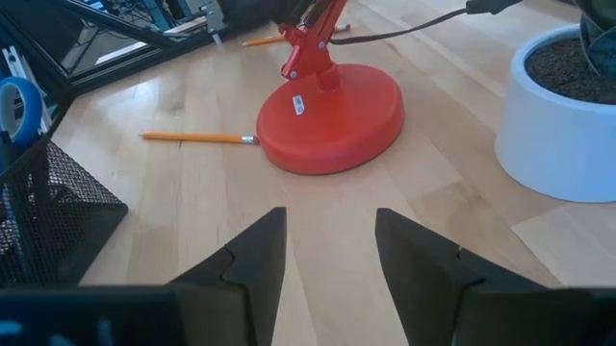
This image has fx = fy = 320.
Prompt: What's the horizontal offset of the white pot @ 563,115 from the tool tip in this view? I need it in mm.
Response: 127 mm to the right

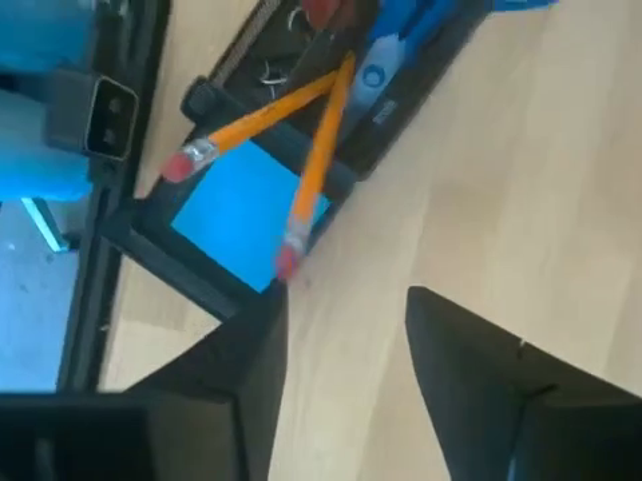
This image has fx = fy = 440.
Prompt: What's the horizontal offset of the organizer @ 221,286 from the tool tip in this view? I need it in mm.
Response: 69 mm to the left

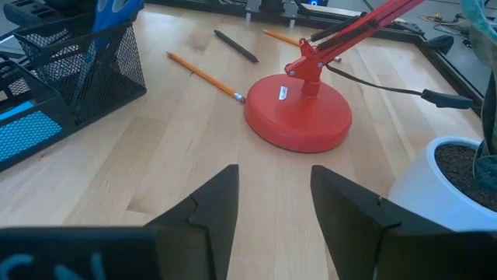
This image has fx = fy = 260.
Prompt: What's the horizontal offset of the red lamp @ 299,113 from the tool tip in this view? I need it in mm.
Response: 54 mm to the right

